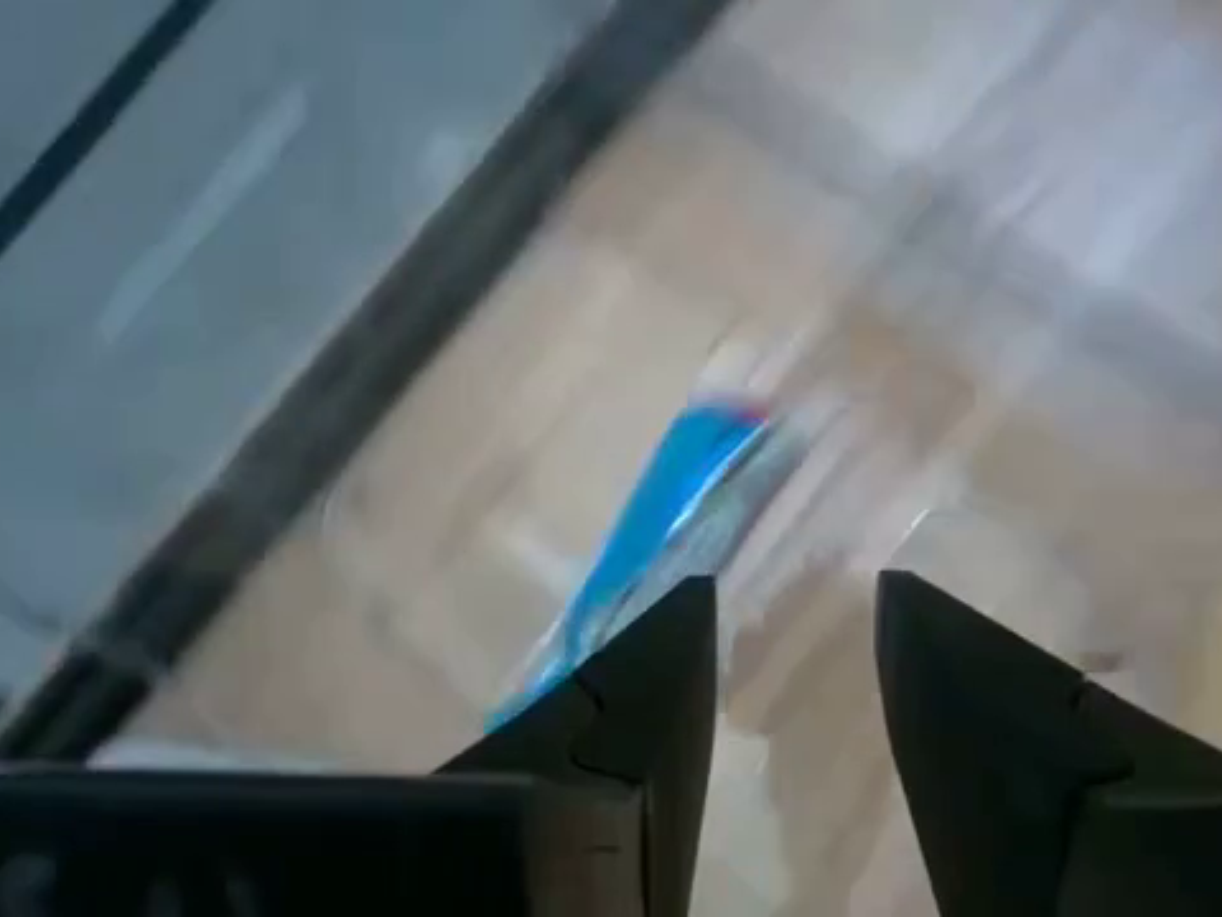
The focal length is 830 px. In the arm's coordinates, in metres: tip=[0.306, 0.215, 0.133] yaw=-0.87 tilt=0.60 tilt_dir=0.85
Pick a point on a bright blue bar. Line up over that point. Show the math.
Bright blue bar: pixel (670, 497)
Where the gripper would land: (779, 643)
Gap right in the image: about -0.029 m
Gap up in the image: about 0.039 m
Image right, in the arm's axes = (cos(yaw), sin(yaw)) = (cos(-0.87), sin(-0.87)) = (0.645, -0.764)
Image up, in the arm's axes = (-sin(yaw), cos(yaw)) = (0.764, 0.645)
Move = gap right * image right + gap up * image up = -0.029 * (0.645, -0.764) + 0.039 * (0.764, 0.645) = (0.011, 0.047) m
Goal = tip + move = (0.306, 0.215) + (0.011, 0.047) = (0.317, 0.262) m
Distance to move = sqrt(0.011^2 + 0.047^2) = 0.048 m
Lined up to begin with (within 0.02 m)? 0.048 >= 0.02, so no
